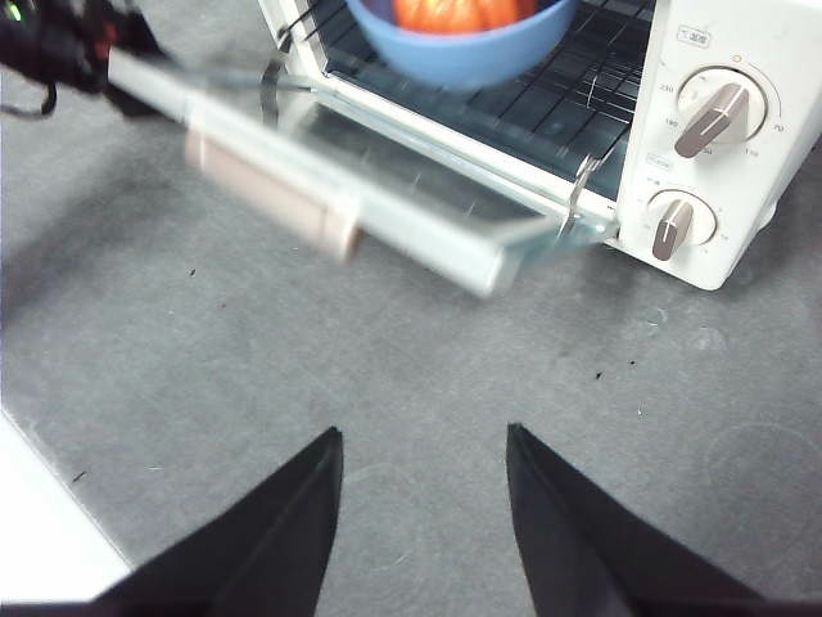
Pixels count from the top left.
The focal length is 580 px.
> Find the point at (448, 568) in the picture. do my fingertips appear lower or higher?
higher
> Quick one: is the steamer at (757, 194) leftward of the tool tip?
no
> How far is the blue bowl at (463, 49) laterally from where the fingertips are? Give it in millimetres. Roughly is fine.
19 millimetres right
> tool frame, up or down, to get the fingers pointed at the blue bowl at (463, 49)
up
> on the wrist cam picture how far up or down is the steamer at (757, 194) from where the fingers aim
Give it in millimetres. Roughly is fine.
23 millimetres up
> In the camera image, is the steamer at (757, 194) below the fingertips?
no
